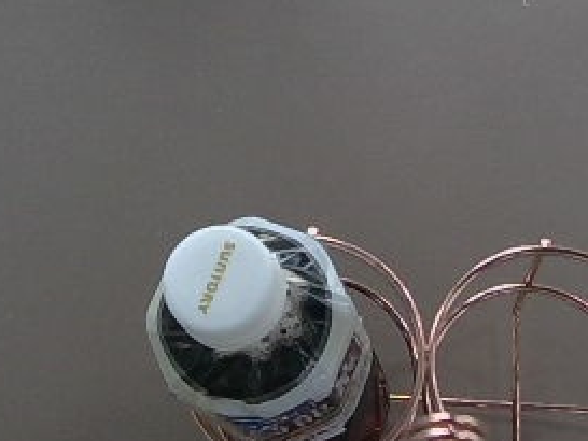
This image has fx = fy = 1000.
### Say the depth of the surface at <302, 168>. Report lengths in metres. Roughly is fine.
0.50 m

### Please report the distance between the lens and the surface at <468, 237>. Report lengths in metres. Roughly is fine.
0.49 m

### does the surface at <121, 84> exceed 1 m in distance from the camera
nope

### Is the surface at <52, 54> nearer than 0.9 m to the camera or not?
yep

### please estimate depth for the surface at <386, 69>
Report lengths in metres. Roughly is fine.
0.52 m

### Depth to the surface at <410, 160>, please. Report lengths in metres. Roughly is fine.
0.50 m

